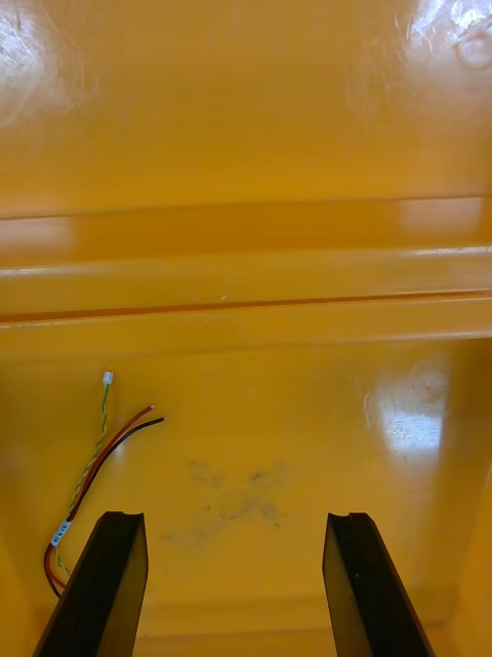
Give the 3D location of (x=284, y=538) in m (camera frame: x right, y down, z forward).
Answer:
(0.030, 0.133, 0.255)

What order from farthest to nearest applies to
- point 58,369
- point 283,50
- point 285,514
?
point 285,514, point 58,369, point 283,50

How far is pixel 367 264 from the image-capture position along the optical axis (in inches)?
4.63

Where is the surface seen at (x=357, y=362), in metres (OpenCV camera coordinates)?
(0.060, 0.017, 0.204)

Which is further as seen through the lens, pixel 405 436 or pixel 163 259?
pixel 405 436

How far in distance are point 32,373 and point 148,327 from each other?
4.36 inches

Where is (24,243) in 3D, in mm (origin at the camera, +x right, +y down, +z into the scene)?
(-73, -29, 137)

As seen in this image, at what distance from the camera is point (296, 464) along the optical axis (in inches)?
9.06

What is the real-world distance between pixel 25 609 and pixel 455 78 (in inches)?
15.11

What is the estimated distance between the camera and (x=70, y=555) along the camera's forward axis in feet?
0.84

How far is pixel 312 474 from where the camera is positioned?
23.3 cm

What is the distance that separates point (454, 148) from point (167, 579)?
0.970 ft

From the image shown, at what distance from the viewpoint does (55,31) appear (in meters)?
0.14

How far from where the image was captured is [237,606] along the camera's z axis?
0.927ft

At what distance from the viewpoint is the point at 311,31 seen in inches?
5.70

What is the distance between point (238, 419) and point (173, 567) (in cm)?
12.6

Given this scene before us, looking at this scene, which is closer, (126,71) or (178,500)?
(126,71)

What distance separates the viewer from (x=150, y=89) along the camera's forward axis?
151mm

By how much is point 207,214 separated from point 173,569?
0.752 ft

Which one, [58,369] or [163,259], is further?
[58,369]

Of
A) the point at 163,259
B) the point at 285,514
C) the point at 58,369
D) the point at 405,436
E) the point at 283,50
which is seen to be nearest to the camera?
the point at 163,259

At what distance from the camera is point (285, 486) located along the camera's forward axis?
237 millimetres

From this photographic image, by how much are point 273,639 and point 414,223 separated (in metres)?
0.31
